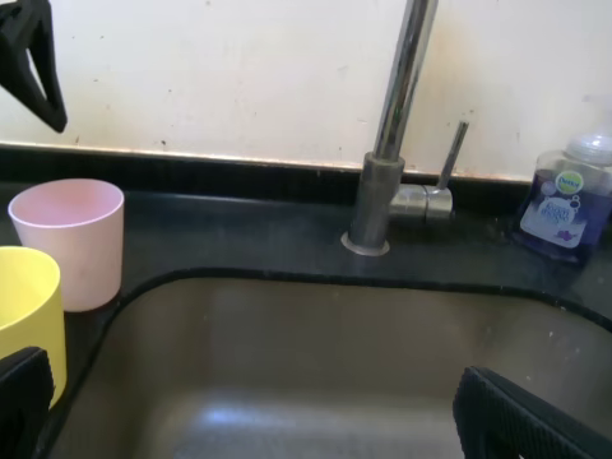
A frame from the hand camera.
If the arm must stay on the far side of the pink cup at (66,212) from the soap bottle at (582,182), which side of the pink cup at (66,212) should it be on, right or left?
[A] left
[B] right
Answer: A
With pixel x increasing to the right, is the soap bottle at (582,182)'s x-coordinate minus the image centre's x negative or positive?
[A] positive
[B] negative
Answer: A
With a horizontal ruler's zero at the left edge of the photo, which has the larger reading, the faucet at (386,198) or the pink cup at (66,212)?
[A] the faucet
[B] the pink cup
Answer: A
